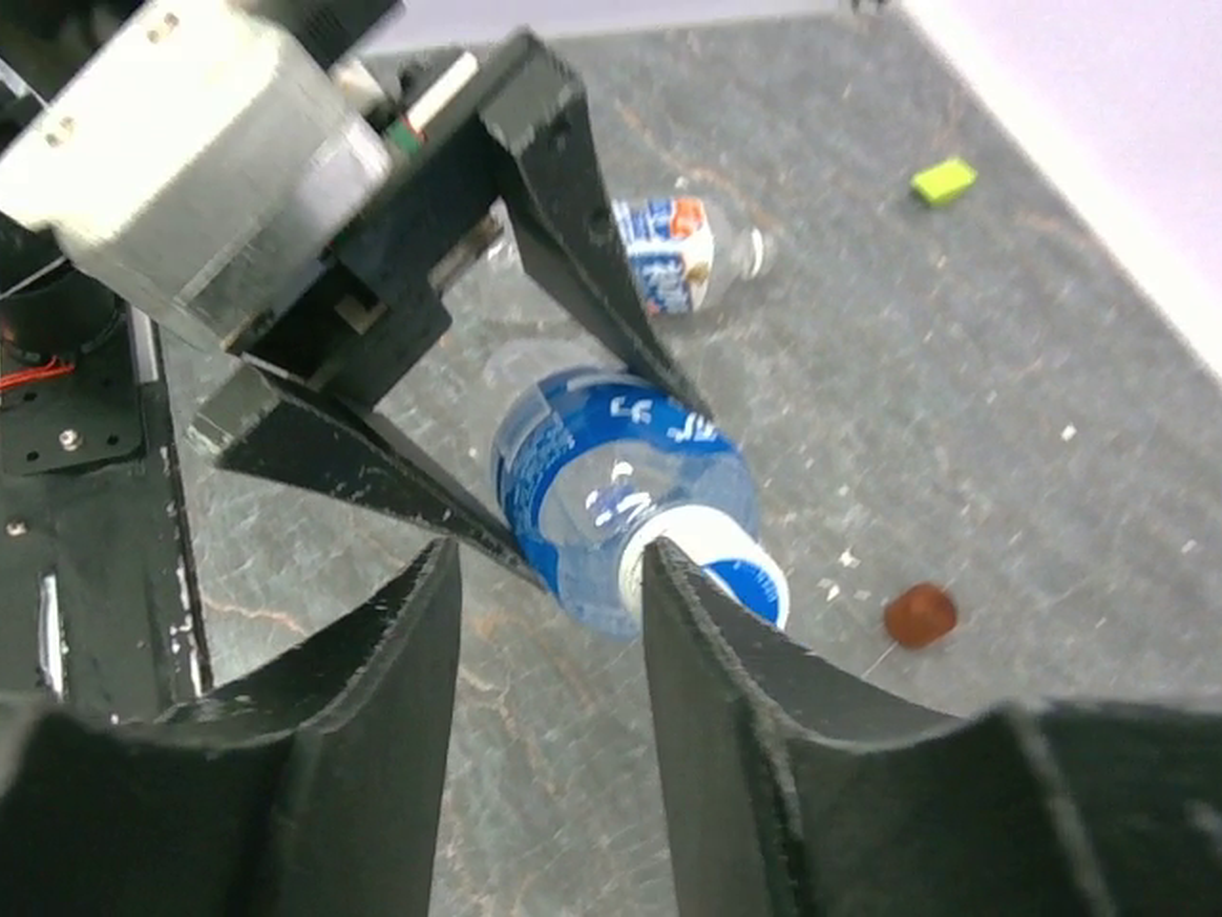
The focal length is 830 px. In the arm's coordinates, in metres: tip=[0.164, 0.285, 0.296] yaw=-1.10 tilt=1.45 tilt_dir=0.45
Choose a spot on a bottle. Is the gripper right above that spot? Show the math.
Bottle: at (615, 469)
Where the gripper would land: (471, 813)
Gap right in the picture ≈ 0.019 m
Gap up in the picture ≈ 0.037 m
Picture right, in the arm's axes = (cos(yaw), sin(yaw)) = (cos(-1.10), sin(-1.10)) = (0.454, -0.891)
Picture up, in the arm's axes = (-sin(yaw), cos(yaw)) = (0.891, 0.454)
Move = gap right * picture right + gap up * picture up = 0.019 * (0.454, -0.891) + 0.037 * (0.891, 0.454) = (0.042, 0.000) m
New position = tip + move = (0.164, 0.285) + (0.042, 0.000) = (0.206, 0.285) m
Length of the move = sqrt(0.042^2 + 0.000^2) = 0.042 m
Lined up (within 0.02 m)? 0.042 >= 0.02, so no
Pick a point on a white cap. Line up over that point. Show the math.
White cap: at (707, 533)
Where the gripper would land: (471, 813)
Gap right in the picture ≈ 0.032 m
Gap up in the picture ≈ 0.010 m
Picture right, in the arm's axes = (cos(yaw), sin(yaw)) = (cos(-1.10), sin(-1.10)) = (0.454, -0.891)
Picture up, in the arm's axes = (-sin(yaw), cos(yaw)) = (0.891, 0.454)
Move = gap right * picture right + gap up * picture up = 0.032 * (0.454, -0.891) + 0.010 * (0.891, 0.454) = (0.023, -0.024) m
New position = tip + move = (0.164, 0.285) + (0.023, -0.024) = (0.187, 0.261) m
Length of the move = sqrt(0.023^2 + (-0.024)^2) = 0.033 m
Already lined up (within 0.02 m)? 0.033 >= 0.02, so no
